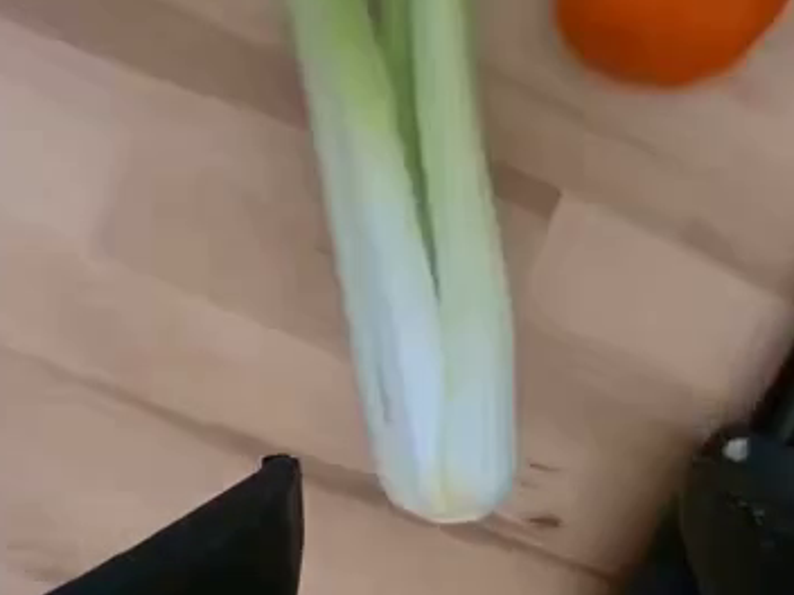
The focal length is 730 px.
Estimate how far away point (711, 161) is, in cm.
27.9
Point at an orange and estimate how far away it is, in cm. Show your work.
Location: (677, 3)
Opposite edges: (556, 20), (777, 20)
Apparent span = 777 − 556 = 221 px
Physical span ≈ 6.5 cm
Depth = focal length × physical span ÷ apparent span = 730 × 6.5 ÷ 221 = 21.5 cm
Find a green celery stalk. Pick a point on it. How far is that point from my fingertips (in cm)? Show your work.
Where the fingertips would meet: at (501, 485), depth ≈ 10.9 cm
Green celery stalk: at (404, 244), depth ≈ 23.4 cm
Forward = object depth − fingertip depth = 23.4 − 10.9 = 12.5 cm
Right of the fingertips ≈ -1.9 cm
Down from the fingertips ≈ -5.6 cm
Distance = √(forward² + right² + down²) = √(12.5² + (-1.9)² + (-5.6)²) = 13.8 cm
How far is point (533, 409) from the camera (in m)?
0.300
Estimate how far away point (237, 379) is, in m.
0.285
